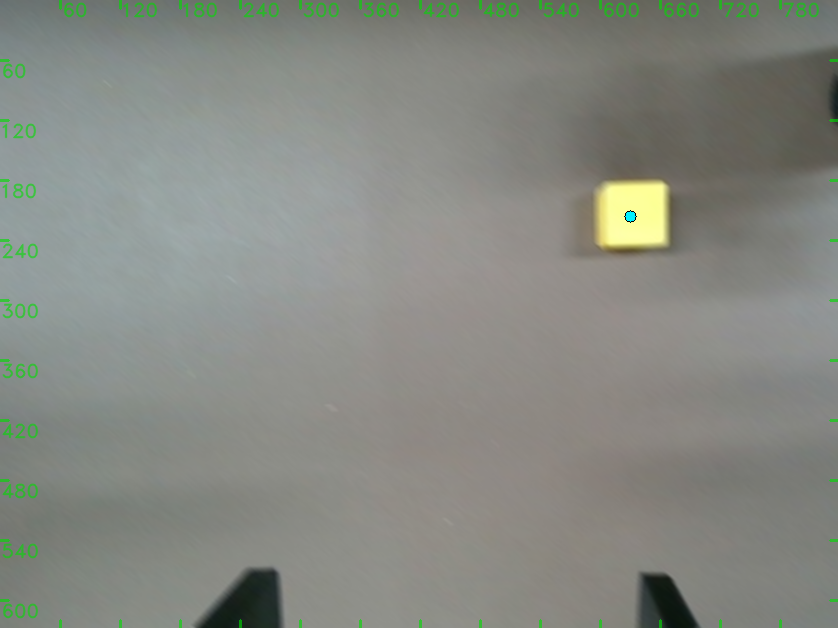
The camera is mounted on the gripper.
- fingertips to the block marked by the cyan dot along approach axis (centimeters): 33.7
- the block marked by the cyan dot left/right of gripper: right
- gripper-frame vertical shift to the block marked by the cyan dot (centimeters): up: 14.0
